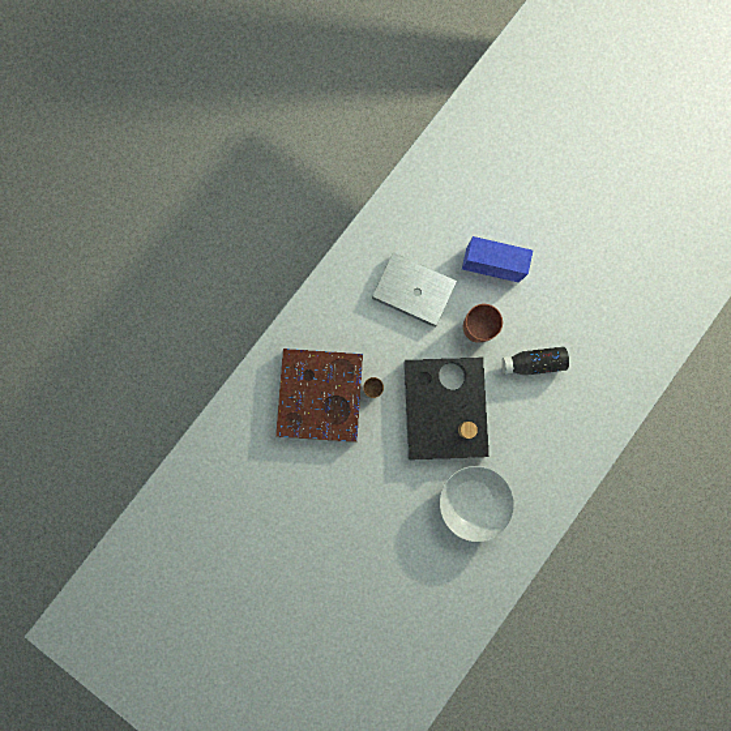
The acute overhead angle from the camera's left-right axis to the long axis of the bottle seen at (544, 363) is 7°.
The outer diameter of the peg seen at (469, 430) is 3 cm.
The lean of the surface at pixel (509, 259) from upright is 90°.
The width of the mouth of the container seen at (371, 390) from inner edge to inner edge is 3 cm.
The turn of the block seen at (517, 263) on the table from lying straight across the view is 13°.
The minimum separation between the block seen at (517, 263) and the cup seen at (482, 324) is 7 cm.
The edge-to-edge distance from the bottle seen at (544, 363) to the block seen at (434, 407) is 4 cm.
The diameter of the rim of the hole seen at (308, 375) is 2 cm.
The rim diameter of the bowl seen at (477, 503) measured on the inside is 13 cm.
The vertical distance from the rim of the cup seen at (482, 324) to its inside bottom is 5 cm.
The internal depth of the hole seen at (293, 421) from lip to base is 1 cm.
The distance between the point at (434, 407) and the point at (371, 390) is 12 cm.
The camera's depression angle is 83°.
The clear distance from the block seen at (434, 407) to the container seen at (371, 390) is 4 cm.
